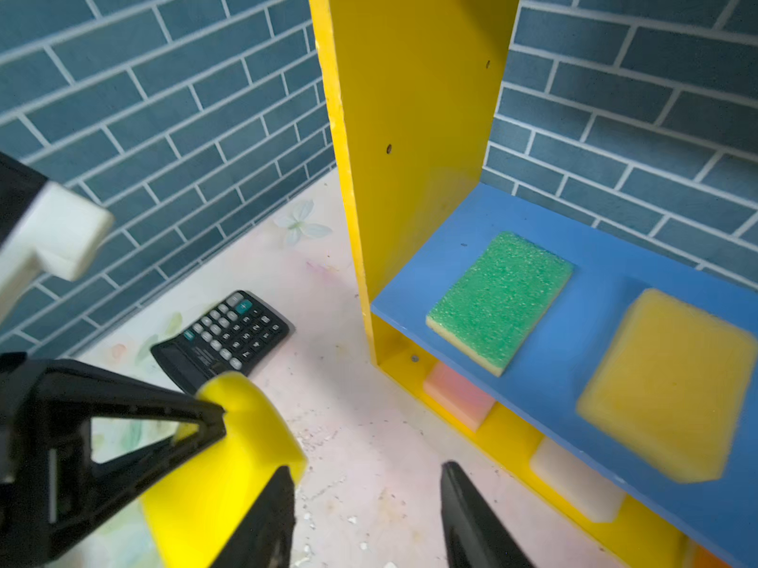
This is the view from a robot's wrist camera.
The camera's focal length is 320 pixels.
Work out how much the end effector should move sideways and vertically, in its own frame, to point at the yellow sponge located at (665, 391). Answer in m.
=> 0.201 m to the right, 0.058 m down
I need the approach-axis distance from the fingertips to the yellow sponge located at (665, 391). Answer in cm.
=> approx. 9.8 cm
